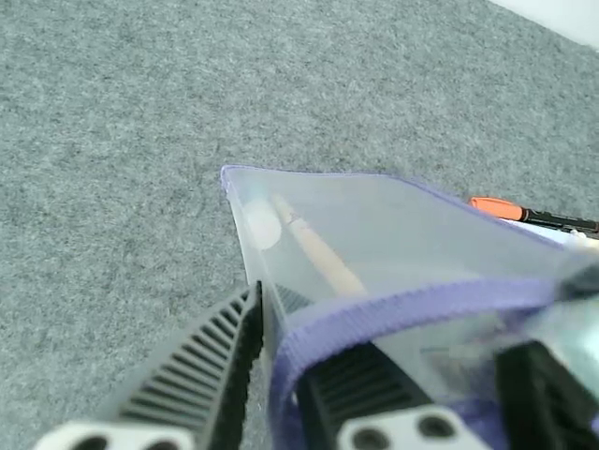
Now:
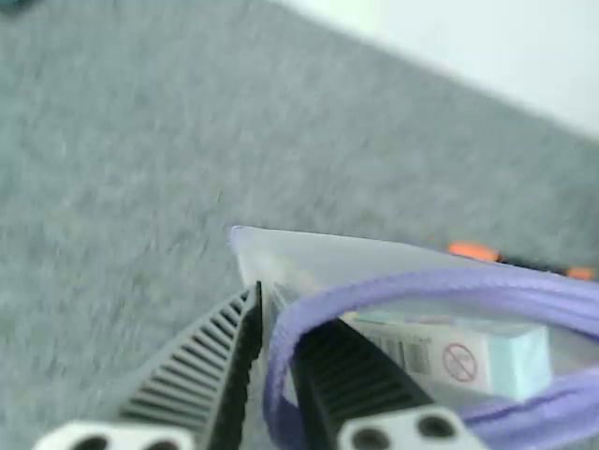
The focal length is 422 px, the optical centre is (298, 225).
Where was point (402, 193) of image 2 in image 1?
[422, 141]
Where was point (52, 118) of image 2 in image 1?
[26, 60]
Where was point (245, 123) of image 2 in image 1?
[245, 61]
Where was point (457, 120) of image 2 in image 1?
[486, 53]
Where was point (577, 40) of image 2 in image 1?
out of view
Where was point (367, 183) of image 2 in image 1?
[383, 129]
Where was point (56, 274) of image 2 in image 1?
[41, 239]
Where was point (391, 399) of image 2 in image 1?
on the gripper
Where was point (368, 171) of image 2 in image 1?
[384, 115]
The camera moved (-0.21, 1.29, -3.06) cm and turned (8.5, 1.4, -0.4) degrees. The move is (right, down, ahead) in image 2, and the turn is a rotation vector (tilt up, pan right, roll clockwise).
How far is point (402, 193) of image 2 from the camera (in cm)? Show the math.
In image 1: (422, 141)
Lens distortion: small
With the camera's turn undone = (422, 141) rotated by (-8.5, -1.4, 0.4) degrees = (409, 206)
Shift in y = 206 - 193 = 13 px
Pixels from centre = 206 - 225 = -19 px
Depth = (focal length * move down - pixels from centre * move ahead) / shift = (422 * 1.29 - (-19) * (-3.06)) / 13 = (544.38 - 58.14) / 13 = 486.24 / 13 = 37.4 cm
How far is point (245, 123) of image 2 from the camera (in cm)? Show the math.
In image 1: (245, 61)
Lens distortion: small
With the camera's turn undone = (245, 61) rotated by (-8.5, -1.4, 0.4) degrees = (238, 129)
Shift in x = 238 - 245 = -7 px, too small to triangulate
Depth by eye ≈ 36.6 cm
